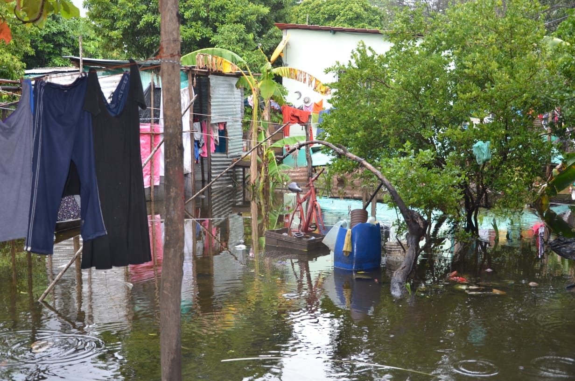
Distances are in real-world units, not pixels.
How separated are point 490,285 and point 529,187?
205 cm

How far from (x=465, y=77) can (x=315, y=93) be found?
1612 cm

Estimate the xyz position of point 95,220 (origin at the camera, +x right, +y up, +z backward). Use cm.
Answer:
(-165, -25, -473)

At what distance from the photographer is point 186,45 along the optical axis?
936 inches

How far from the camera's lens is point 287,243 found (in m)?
11.0

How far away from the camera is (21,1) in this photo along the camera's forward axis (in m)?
5.92

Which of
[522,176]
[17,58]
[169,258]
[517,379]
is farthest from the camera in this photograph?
[17,58]

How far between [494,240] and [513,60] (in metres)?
4.33

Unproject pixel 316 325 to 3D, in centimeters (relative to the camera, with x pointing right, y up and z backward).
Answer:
(35, -165, -675)

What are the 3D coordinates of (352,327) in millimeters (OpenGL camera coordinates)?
(786, -1660, -6691)

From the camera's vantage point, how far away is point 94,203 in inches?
187

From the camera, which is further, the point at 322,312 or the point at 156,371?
the point at 322,312

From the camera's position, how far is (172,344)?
422 centimetres

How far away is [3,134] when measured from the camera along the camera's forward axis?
5.23 m

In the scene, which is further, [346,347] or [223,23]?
[223,23]

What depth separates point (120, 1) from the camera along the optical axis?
2205cm

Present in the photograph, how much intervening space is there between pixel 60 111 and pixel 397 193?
4899 mm

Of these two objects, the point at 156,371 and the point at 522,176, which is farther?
the point at 522,176

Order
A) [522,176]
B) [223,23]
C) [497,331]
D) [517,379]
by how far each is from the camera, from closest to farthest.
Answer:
1. [517,379]
2. [497,331]
3. [522,176]
4. [223,23]

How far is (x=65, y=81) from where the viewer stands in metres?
14.6

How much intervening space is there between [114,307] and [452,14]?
7520 mm

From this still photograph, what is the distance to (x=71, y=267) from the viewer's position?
30.4 feet

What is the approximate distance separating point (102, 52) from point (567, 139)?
2300 cm
